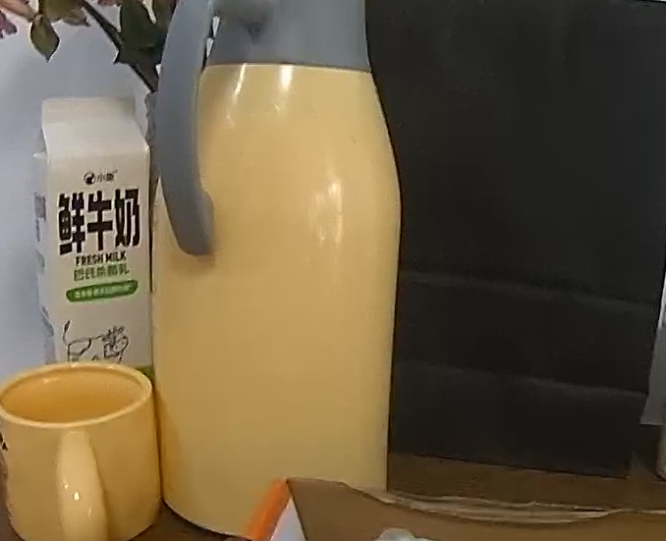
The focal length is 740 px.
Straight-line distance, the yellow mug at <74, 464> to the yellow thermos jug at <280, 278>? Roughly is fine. 13 cm.
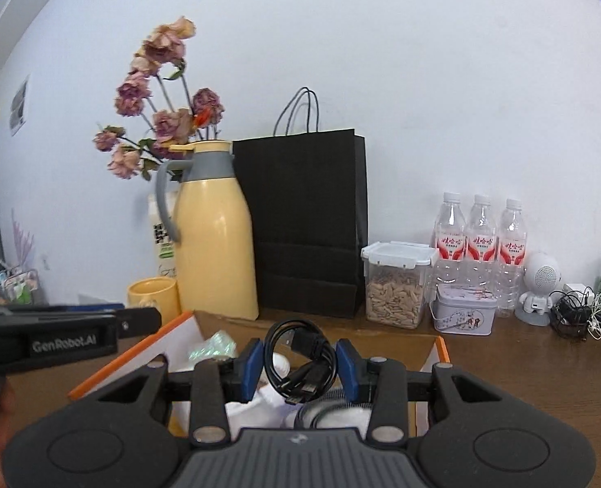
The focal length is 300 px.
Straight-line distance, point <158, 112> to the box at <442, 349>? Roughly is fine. 58 cm.
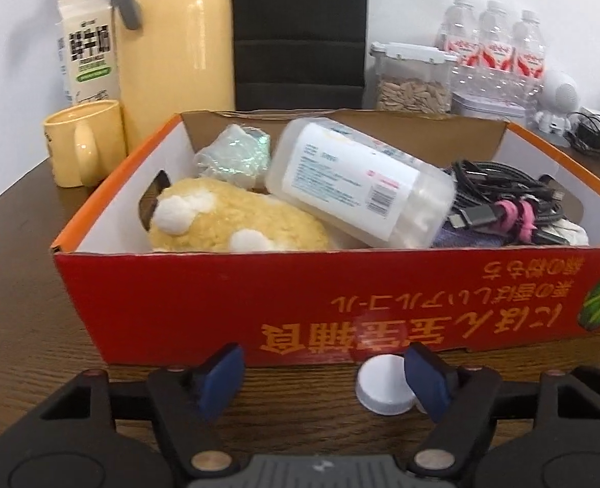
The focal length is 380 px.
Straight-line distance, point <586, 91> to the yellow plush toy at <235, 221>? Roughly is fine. 75 cm.
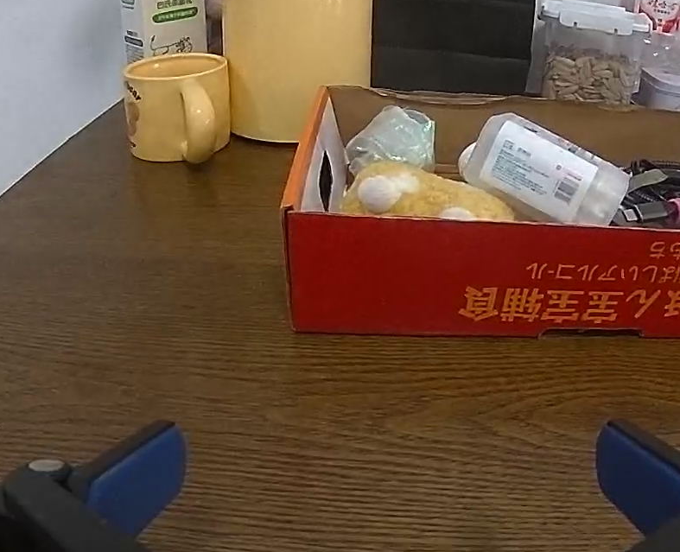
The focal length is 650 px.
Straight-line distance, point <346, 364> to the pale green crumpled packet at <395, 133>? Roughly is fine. 20 cm.
